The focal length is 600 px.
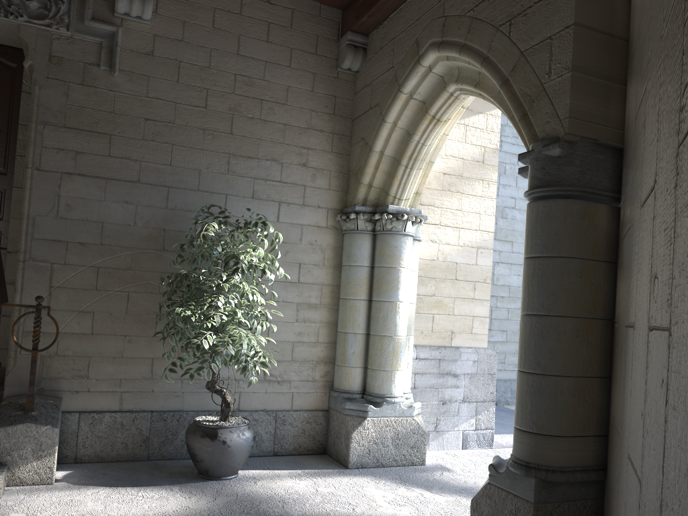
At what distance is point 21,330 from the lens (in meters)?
3.43

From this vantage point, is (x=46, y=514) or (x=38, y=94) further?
(x=38, y=94)

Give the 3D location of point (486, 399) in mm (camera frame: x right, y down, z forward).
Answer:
(1129, 899, 4706)

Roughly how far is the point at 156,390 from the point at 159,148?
152cm

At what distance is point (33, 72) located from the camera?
137 inches

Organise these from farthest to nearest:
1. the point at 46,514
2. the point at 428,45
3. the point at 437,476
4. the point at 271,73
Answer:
the point at 271,73 → the point at 437,476 → the point at 428,45 → the point at 46,514

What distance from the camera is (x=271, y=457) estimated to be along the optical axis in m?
3.97

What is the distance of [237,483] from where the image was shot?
336cm

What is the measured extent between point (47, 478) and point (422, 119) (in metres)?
2.93

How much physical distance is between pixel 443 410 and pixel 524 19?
2.86 metres

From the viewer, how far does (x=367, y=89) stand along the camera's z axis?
4095 mm

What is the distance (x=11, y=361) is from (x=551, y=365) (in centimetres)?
293

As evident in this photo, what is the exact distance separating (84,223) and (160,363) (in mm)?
969

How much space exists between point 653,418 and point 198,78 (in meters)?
3.48

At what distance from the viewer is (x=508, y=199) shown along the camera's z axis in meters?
7.26

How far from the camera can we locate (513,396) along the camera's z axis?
724 centimetres

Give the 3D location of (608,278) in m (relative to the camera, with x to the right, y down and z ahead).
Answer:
(1.07, -0.03, 2.40)

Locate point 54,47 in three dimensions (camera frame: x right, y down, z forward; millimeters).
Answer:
(-1709, -1405, 3509)

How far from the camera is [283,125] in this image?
4076mm

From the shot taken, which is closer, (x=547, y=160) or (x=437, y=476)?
(x=547, y=160)

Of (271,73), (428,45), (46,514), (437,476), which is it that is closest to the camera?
(46,514)

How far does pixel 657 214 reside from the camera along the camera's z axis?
4.26 ft

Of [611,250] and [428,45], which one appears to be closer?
[611,250]
